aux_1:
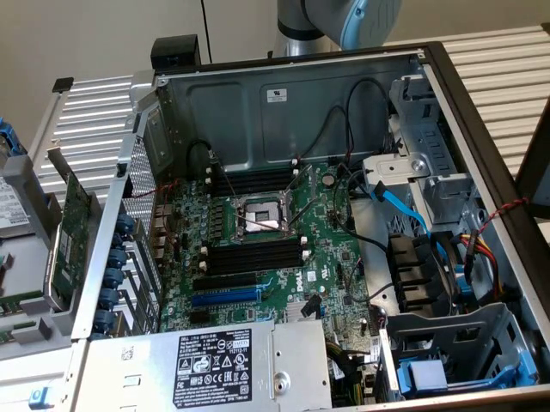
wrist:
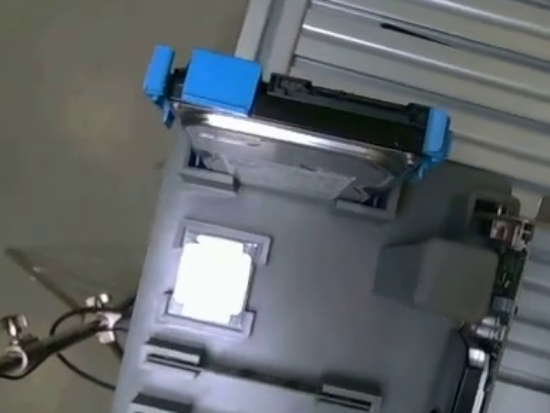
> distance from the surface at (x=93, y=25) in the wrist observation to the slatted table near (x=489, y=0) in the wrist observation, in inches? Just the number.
42.5
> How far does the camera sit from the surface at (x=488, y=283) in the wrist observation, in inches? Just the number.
8.5
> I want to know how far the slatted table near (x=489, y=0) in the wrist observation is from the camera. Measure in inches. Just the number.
15.0
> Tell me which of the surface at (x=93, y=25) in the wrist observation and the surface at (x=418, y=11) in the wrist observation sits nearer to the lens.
surface at (x=418, y=11) in the wrist observation
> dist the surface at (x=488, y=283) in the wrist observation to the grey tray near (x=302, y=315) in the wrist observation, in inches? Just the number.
6.1
